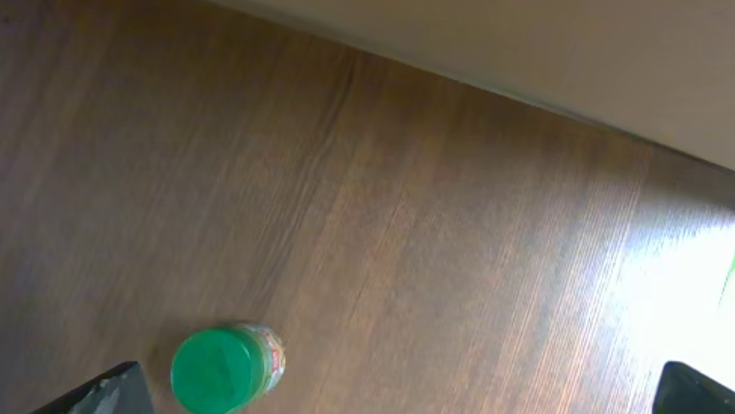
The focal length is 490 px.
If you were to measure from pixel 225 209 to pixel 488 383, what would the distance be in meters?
0.298

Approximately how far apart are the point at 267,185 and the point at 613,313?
13.60 inches

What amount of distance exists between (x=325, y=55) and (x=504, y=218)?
0.798 feet

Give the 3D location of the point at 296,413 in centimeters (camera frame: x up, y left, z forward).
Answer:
(-18.8, 6.4, 45.1)

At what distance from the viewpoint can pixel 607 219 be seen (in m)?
0.436

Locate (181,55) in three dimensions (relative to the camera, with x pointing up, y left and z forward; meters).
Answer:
(0.159, 0.193, 0.527)

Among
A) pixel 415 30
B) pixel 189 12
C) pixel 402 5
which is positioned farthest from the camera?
pixel 189 12

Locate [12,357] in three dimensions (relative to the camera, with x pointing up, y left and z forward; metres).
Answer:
(-0.147, 0.345, 0.503)

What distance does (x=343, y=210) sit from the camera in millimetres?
474

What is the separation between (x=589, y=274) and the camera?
0.431 metres

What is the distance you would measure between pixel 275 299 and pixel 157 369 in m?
0.130

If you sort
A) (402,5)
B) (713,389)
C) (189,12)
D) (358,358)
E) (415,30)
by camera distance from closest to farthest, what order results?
(713,389) → (402,5) → (415,30) → (358,358) → (189,12)

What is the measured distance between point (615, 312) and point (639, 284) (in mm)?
33

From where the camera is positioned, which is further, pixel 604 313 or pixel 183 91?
pixel 183 91

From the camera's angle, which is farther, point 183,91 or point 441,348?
point 183,91

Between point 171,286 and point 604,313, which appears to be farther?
point 171,286

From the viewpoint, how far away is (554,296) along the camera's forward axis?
433 millimetres

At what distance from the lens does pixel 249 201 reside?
490 millimetres

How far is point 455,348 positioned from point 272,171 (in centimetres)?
24.3

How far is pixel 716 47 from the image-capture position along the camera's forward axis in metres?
0.293

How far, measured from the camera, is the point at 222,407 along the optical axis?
1.240ft

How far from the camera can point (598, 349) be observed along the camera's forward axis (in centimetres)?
42.0

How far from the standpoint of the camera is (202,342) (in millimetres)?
387
